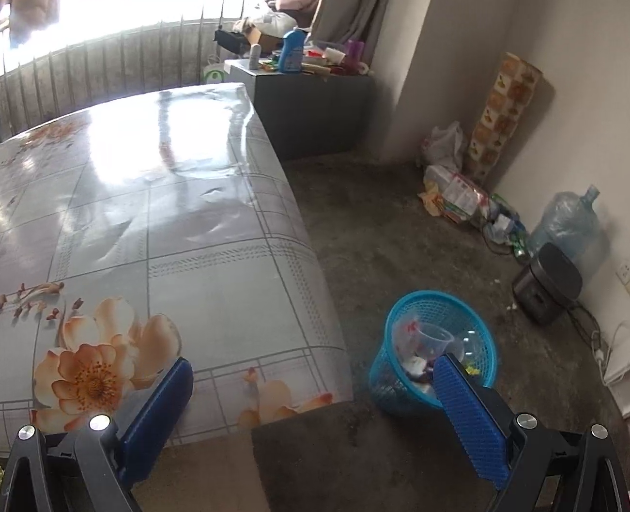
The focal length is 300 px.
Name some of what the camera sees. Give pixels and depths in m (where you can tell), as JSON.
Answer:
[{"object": "blue mesh trash basket", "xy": [437, 347]}, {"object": "water jug", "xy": [568, 226]}, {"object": "black appliance", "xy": [549, 284], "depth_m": 0.769}]

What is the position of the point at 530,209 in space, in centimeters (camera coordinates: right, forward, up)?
(112.5, 125.0, 26.9)

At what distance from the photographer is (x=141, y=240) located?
0.718 feet

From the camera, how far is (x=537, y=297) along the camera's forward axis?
2.696 feet

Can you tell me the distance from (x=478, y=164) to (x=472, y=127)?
0.841 feet

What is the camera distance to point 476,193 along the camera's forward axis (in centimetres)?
117.1

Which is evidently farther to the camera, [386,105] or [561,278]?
[386,105]

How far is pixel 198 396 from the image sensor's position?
14.7 centimetres

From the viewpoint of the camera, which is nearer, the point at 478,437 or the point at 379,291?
the point at 478,437

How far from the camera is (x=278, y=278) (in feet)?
0.717

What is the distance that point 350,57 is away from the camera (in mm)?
1083

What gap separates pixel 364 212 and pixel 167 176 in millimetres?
890

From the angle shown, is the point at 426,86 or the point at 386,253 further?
the point at 426,86

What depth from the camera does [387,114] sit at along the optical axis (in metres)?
1.264

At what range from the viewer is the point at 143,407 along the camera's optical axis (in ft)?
0.221

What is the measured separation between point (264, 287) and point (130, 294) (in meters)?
0.100

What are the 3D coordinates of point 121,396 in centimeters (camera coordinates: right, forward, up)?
(-11.4, 13.3, -8.0)

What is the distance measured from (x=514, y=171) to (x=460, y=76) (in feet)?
1.875
